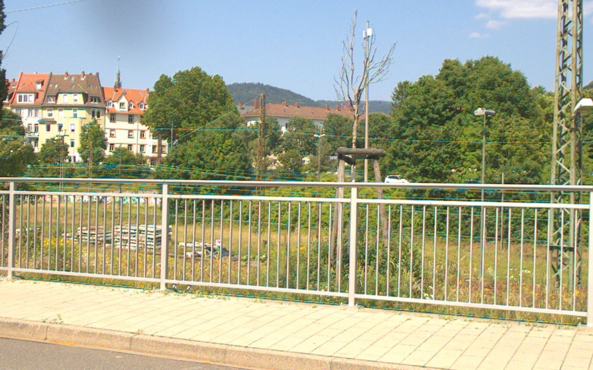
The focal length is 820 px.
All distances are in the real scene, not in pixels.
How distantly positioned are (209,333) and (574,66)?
665 inches

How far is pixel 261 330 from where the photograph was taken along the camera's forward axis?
7832mm

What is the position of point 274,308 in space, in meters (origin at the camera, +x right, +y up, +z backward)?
(-0.24, -1.28, -8.90)

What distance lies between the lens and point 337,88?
10893mm

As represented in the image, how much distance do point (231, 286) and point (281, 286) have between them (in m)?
0.59

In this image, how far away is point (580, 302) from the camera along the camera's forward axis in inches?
353

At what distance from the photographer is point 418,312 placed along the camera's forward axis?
8.73 metres

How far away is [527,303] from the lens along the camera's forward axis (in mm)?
8842

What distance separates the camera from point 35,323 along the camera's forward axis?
26.7 ft

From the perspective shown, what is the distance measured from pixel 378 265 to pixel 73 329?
433 cm

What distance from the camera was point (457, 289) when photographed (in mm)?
10528

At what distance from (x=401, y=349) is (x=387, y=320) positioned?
1164 millimetres

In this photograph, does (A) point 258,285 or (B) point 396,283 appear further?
(A) point 258,285

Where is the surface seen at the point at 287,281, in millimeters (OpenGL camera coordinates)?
(-118, -1156, -10356)

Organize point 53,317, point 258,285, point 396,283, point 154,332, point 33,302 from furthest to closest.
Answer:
1. point 258,285
2. point 396,283
3. point 33,302
4. point 53,317
5. point 154,332

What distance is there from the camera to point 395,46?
10.8 metres

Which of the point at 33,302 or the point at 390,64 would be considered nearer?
the point at 33,302

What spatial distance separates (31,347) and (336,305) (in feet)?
10.8

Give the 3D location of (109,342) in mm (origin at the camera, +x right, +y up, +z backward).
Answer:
(-1756, -1413, -7672)

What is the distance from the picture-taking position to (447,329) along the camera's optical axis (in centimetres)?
786

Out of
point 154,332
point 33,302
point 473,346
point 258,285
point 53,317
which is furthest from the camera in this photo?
point 258,285

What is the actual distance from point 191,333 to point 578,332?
11.7ft

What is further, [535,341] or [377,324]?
[377,324]
